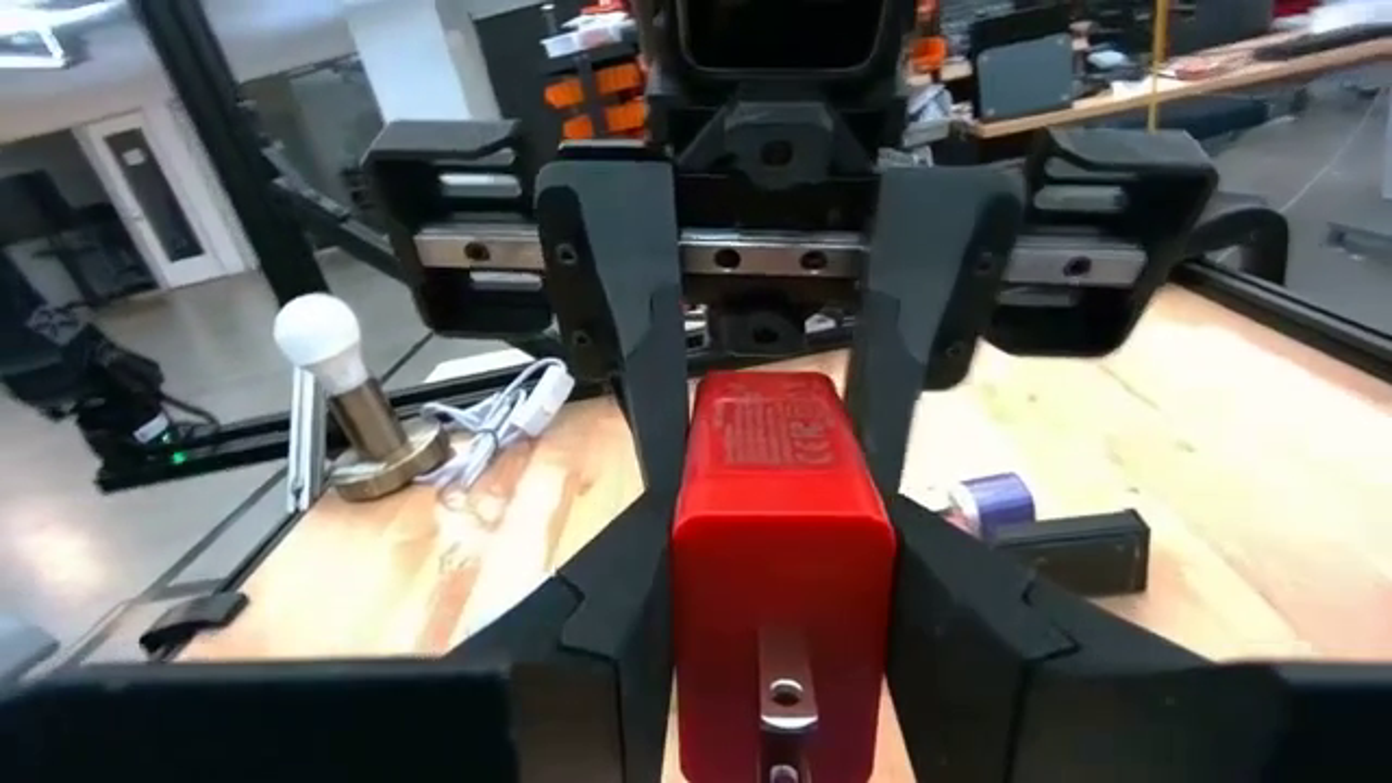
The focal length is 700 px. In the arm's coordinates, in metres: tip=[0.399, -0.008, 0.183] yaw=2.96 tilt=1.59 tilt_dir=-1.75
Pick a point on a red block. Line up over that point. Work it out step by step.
Red block: pixel (779, 533)
Going straight down, the gripper lands at: (767, 514)
Offset right in the picture ≈ 0.001 m
Offset up in the picture ≈ -0.024 m
Picture right, in the arm's axes = (cos(yaw), sin(yaw)) = (cos(2.96), sin(2.96)) = (-0.984, 0.181)
Picture up, in the arm's axes = (-sin(yaw), cos(yaw)) = (-0.181, -0.984)
Move = offset right × picture right + offset up × picture up = 0.001 × (-0.984, 0.181) + (-0.024) × (-0.181, -0.984) = (0.003, 0.024) m
Target = tip + move = (0.399, -0.008) + (0.003, 0.024) = (0.402, 0.016) m
Length of the move = √(0.003² + 0.024²) = 0.024 m
Lined up before the move (within 0.02 m)? 0.024 ≥ 0.02, so no
